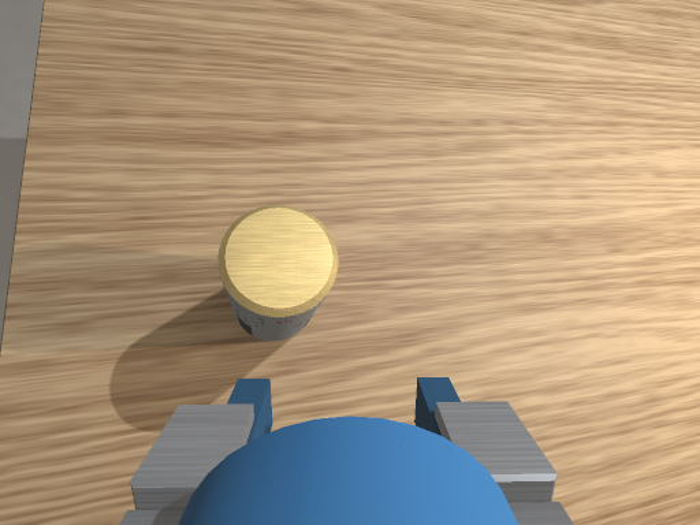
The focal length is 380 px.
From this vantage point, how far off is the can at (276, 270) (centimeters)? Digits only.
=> 20.3
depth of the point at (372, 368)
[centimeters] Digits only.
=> 31.9
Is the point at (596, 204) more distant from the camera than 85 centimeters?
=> no
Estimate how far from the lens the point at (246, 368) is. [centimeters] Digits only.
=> 29.8
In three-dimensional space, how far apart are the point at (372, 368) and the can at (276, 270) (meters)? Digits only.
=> 0.156
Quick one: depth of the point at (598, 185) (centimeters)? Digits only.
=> 44.3
